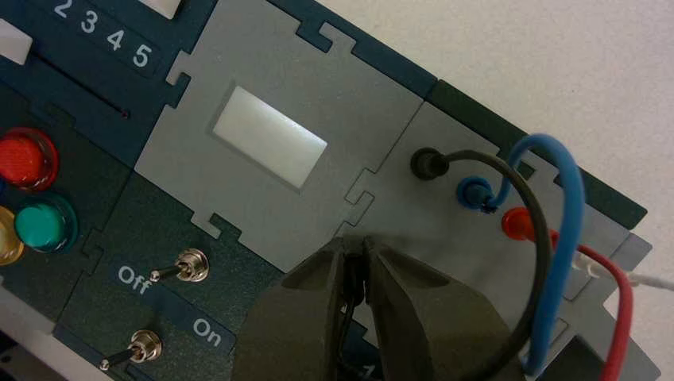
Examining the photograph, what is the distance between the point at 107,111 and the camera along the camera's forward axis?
16.1 centimetres

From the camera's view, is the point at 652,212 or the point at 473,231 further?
the point at 652,212

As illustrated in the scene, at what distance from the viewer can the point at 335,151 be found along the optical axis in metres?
0.148

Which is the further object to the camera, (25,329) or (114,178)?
(25,329)

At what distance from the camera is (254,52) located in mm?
147

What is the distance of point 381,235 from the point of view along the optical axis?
150mm

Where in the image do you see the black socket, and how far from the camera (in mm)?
(428, 164), 139 mm

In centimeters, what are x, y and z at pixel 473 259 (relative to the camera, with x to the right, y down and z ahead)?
(6.1, 2.9, 14.6)

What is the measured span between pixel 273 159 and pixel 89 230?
0.344 ft

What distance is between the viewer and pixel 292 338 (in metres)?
0.070

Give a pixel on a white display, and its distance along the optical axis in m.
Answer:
(271, 137), 0.152 m

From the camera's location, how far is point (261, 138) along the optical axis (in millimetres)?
152

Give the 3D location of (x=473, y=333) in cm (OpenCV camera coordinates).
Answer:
(2.9, 3.0, 7.0)

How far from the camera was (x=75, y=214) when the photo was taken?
17.1cm

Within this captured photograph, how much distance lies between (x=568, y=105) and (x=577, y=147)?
2.7 centimetres

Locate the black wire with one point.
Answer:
(539,239)

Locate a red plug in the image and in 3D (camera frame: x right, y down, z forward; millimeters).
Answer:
[519,225], at (77, 13, 138)

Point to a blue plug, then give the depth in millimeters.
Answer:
(474, 193), 140 millimeters

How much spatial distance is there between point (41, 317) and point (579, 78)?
0.343 metres

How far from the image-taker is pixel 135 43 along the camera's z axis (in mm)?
154

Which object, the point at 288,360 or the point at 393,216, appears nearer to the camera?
the point at 288,360

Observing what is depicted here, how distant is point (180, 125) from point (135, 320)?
0.105m
